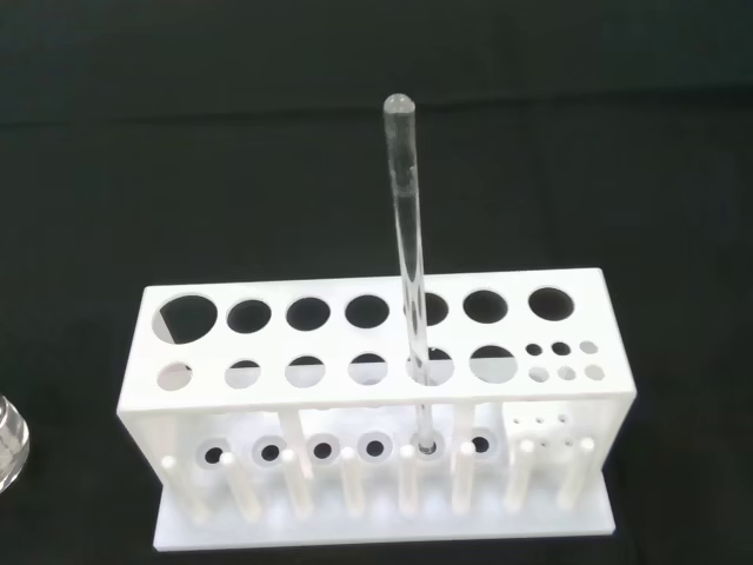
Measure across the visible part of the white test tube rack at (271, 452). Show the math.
True size: about 22.6 cm
Edges: (123, 420), (632, 400)
Apparent size = sqrt((632 - 123)^2 + (420 - 400)^2) = 509 px
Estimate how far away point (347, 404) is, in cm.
31.6
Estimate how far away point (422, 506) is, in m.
0.37
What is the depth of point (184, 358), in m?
0.33
